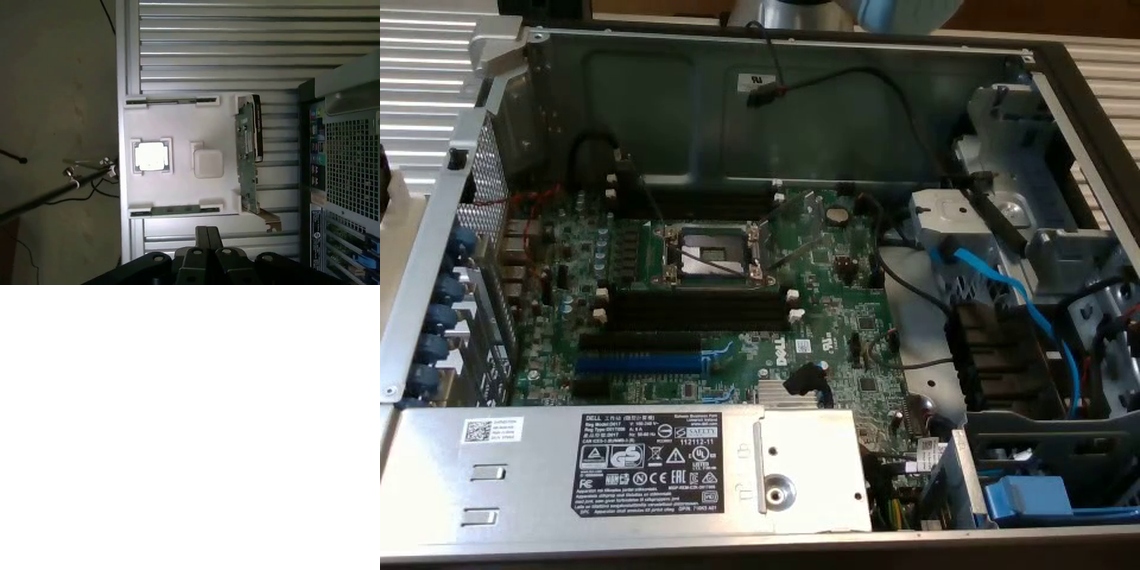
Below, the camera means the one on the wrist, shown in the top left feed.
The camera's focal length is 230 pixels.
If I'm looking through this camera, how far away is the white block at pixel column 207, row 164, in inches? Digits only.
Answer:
9.1
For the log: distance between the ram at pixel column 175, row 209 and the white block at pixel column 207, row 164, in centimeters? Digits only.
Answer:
15.8
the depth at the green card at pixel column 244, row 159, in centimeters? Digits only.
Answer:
33.4
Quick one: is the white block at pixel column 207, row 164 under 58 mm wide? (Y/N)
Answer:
Y
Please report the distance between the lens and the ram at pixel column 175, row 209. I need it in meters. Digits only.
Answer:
0.362
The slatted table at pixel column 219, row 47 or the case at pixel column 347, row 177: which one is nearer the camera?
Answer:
case
